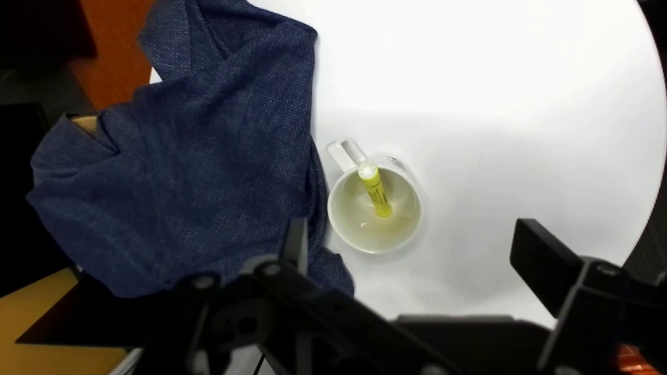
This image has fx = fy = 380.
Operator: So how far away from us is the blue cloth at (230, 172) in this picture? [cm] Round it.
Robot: 46 centimeters
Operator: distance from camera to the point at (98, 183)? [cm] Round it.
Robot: 66 centimeters
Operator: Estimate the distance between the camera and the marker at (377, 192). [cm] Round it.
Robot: 38 centimeters
